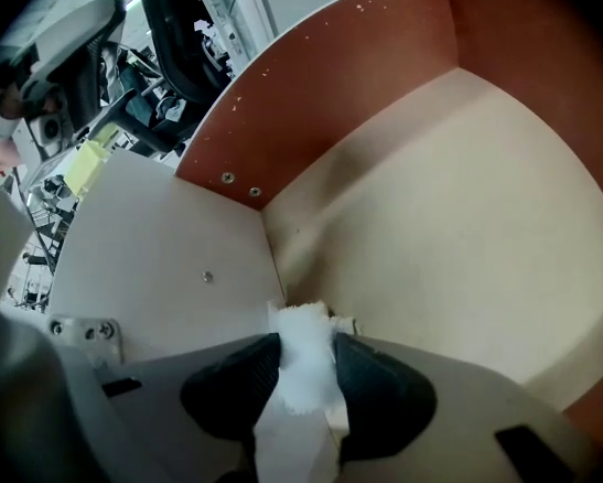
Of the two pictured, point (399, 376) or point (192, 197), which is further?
point (192, 197)

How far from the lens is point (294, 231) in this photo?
0.519 feet

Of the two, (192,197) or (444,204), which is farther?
(192,197)

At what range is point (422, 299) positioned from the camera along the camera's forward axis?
84 millimetres

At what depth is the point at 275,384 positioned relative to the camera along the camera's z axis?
0.275 feet

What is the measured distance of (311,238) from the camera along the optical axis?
0.145m

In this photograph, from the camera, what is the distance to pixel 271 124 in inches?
4.59

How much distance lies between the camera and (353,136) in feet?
0.452

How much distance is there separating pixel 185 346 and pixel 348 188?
0.507ft

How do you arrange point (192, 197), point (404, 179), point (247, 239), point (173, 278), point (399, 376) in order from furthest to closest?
point (247, 239), point (192, 197), point (404, 179), point (173, 278), point (399, 376)

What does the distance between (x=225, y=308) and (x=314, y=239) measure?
8.8cm

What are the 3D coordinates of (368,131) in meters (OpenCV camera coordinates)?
(0.058, -0.098, 0.129)

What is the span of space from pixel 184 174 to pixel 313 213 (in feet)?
0.393

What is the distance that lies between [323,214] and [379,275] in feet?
0.224

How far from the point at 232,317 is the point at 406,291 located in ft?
0.379

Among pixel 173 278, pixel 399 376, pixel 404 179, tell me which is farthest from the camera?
pixel 404 179

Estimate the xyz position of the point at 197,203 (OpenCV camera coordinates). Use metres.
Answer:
(-0.089, -0.034, 0.130)

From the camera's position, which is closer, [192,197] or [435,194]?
[435,194]

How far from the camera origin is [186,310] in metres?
0.081

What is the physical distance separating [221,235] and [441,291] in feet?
0.541

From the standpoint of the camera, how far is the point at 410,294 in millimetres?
90

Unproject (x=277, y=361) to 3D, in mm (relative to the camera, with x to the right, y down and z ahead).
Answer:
(-17, 78, 93)

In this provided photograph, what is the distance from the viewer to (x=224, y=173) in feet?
0.461
